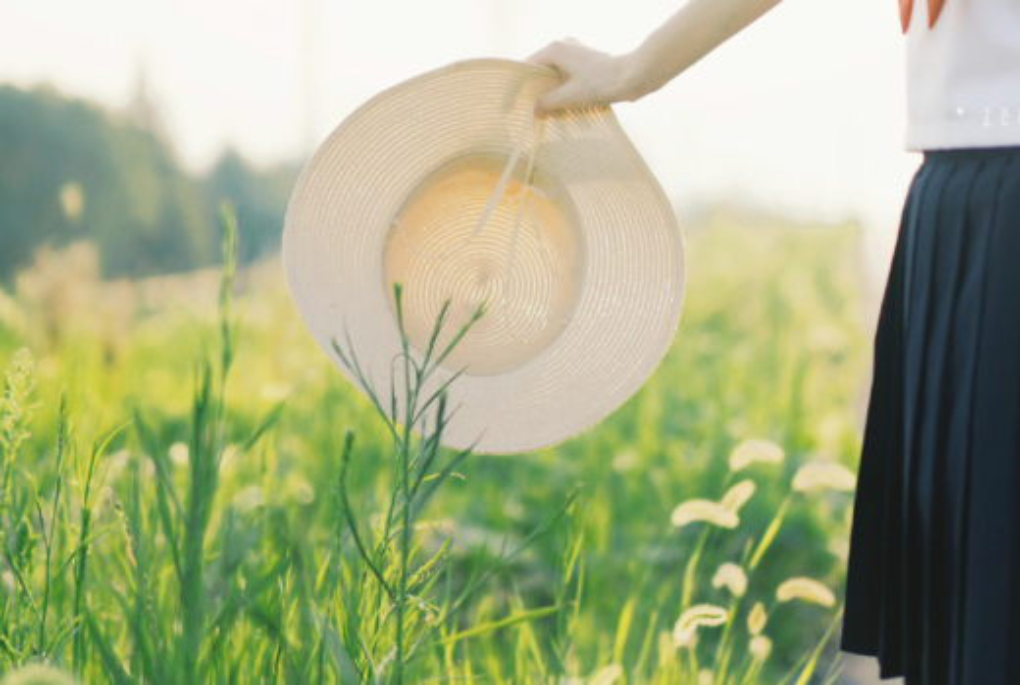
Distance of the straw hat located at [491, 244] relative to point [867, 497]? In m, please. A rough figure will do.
about 0.4 meters
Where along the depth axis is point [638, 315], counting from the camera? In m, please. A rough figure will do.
about 1.5 meters
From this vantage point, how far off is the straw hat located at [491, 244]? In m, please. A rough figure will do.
about 1.5 meters
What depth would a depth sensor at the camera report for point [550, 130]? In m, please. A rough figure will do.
about 1.4 meters
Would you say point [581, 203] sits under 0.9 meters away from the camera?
no
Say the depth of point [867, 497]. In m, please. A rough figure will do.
about 1.4 meters
